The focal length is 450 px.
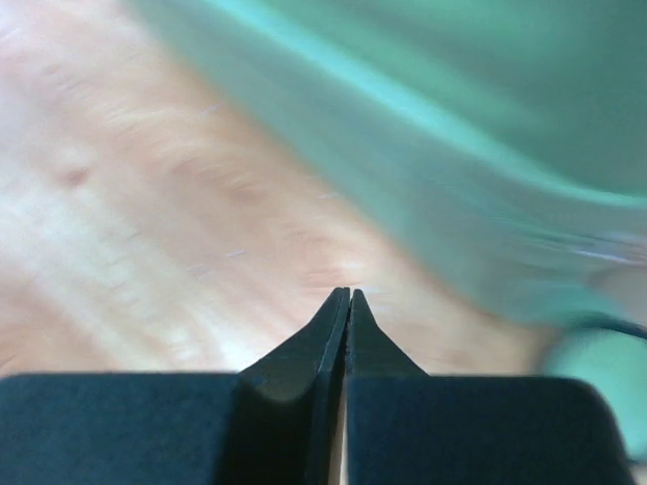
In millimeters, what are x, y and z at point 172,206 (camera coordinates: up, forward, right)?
(24, 303, -98)

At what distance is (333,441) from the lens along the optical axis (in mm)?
49

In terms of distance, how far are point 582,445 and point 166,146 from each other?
0.34 m

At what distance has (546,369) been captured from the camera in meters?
0.21

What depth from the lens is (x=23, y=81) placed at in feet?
1.29

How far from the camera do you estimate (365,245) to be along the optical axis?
26.1cm

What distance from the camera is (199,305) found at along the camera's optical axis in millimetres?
266

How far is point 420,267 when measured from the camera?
24.8 cm

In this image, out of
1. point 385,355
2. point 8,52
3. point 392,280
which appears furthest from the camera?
point 8,52

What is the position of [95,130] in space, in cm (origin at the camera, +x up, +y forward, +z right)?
(8.4, 35.0, -17.0)

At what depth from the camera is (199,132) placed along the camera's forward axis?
32.9 cm

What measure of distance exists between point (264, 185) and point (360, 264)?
3.43 inches

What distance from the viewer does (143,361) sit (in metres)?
0.26

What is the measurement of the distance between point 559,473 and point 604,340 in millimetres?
224

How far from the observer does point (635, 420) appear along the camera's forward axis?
0.631 feet

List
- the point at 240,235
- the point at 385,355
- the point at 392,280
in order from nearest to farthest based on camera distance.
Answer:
the point at 385,355, the point at 392,280, the point at 240,235

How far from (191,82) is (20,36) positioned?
0.639 feet

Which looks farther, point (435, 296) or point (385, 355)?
point (435, 296)

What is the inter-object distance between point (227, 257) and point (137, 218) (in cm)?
7.4

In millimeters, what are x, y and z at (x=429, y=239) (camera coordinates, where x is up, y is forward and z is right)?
(2, 245, 59)

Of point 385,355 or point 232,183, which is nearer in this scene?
point 385,355

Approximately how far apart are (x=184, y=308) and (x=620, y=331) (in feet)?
0.78

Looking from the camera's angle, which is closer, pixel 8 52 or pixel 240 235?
pixel 240 235
